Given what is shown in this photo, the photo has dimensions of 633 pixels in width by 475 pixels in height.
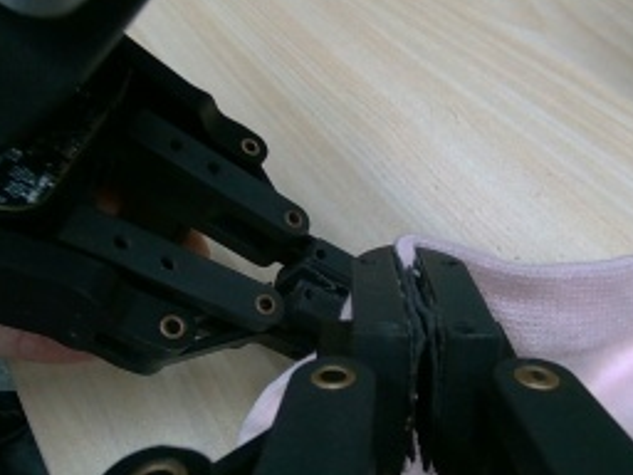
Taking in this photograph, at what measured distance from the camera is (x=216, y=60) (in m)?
0.242

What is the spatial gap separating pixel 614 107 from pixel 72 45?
0.185 m

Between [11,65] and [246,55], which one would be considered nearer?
[11,65]

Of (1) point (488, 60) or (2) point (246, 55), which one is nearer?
(1) point (488, 60)

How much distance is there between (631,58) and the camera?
204mm

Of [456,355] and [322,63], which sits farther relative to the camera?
[322,63]

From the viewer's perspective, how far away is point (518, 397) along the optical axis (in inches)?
2.31

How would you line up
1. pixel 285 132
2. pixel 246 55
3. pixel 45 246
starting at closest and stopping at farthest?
pixel 45 246 < pixel 285 132 < pixel 246 55

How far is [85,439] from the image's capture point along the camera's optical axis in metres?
0.164

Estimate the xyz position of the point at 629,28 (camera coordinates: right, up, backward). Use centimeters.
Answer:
(12.8, 8.5, -21.2)

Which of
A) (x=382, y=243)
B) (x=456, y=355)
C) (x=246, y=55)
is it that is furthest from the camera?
(x=246, y=55)

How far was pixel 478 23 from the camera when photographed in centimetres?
22.8

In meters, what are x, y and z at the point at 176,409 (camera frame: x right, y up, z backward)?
(-0.042, -0.052, -0.164)

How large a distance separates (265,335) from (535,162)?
119mm

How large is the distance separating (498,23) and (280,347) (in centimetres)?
17.4

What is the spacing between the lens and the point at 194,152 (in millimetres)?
131

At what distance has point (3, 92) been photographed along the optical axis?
3.33 inches

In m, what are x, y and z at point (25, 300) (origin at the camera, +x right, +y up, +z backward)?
(-0.054, -0.012, -0.103)

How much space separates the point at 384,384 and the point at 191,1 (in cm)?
24.7

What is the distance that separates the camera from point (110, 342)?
11.5cm

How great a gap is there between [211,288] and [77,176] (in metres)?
0.035

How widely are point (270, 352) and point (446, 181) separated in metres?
0.085

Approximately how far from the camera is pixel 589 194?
17.7 centimetres
